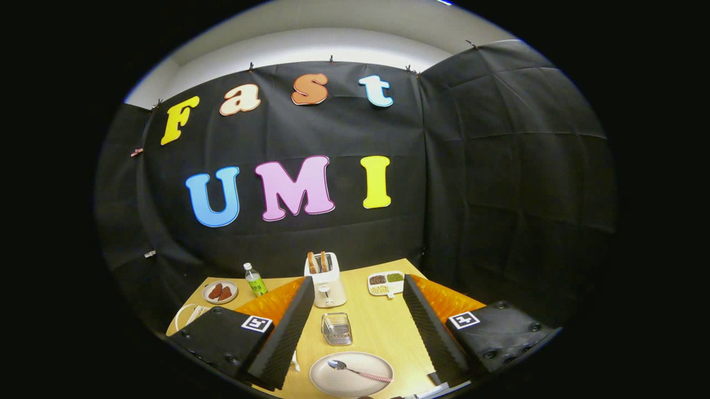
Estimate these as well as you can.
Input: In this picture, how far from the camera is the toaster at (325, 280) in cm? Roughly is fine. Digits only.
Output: 52
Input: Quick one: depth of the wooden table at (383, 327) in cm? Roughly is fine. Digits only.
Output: 44
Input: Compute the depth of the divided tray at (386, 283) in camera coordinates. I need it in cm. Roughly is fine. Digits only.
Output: 66
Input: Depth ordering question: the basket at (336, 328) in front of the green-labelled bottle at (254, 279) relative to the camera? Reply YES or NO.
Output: YES
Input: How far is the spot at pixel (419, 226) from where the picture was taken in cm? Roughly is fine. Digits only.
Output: 107
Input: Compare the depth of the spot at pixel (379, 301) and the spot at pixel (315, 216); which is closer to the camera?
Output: spot at pixel (379, 301)
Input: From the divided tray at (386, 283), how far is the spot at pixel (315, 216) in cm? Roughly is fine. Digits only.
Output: 47
